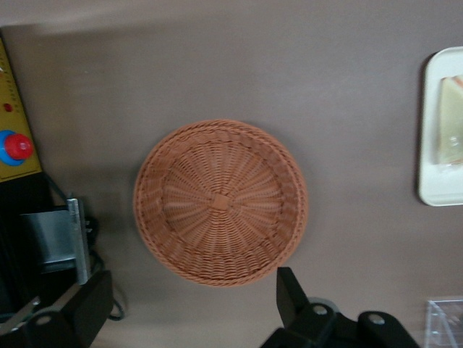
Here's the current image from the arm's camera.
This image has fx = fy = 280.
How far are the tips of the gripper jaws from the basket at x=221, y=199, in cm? Approx. 35.4 centimetres
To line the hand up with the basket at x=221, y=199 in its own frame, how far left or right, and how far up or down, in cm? 0.9 centimetres to the left and 4.7 centimetres down
